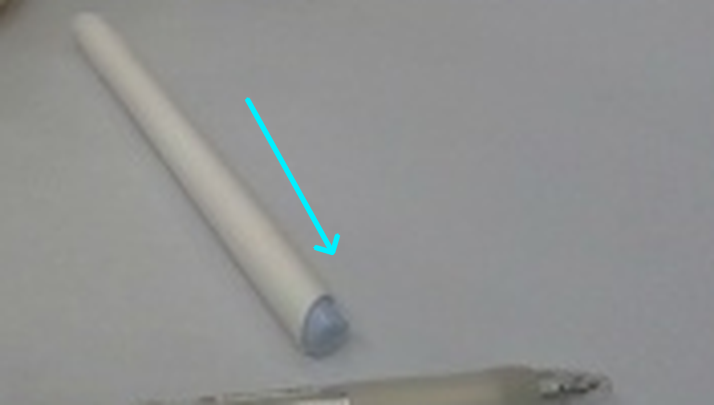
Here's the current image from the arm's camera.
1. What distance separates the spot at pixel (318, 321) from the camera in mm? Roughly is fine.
190
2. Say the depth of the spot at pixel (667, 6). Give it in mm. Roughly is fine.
308
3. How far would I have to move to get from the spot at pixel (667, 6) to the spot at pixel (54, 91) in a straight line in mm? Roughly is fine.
205
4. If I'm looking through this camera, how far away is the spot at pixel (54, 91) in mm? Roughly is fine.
260
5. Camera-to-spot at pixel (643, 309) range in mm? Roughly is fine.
210
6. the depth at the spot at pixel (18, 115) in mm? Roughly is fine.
251
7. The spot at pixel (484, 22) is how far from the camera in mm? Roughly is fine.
297
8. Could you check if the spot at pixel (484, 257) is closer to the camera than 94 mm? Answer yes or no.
No.
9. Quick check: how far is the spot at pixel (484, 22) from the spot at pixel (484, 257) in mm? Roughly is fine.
107
